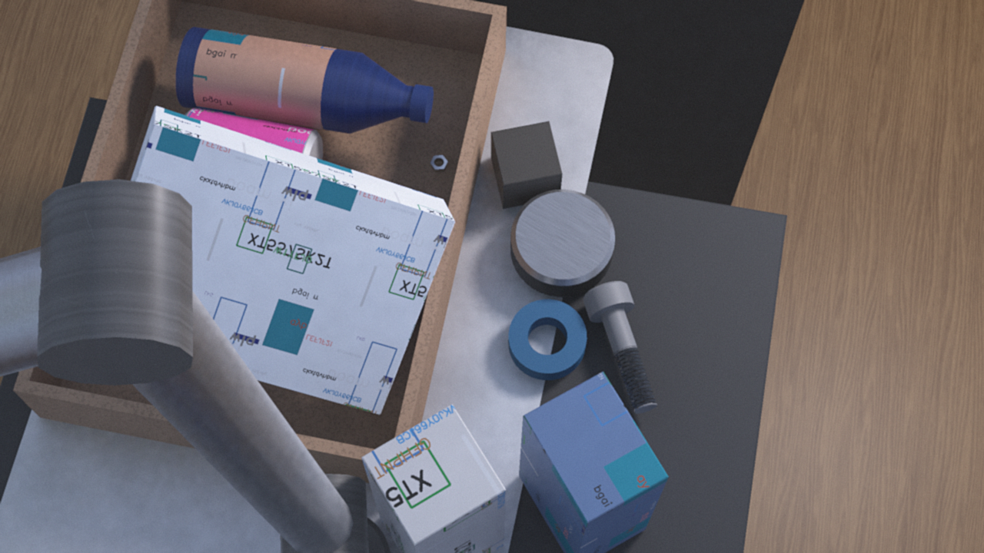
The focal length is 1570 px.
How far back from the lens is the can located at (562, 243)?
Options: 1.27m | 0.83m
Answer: 1.27m
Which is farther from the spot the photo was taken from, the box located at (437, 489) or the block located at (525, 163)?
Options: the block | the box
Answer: the block
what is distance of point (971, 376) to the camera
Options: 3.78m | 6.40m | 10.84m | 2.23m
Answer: 2.23m
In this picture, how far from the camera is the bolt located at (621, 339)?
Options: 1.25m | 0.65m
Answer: 1.25m
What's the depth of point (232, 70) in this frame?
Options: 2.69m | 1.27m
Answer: 1.27m
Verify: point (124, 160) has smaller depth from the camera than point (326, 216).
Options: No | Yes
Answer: No
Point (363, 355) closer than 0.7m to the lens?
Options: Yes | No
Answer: No
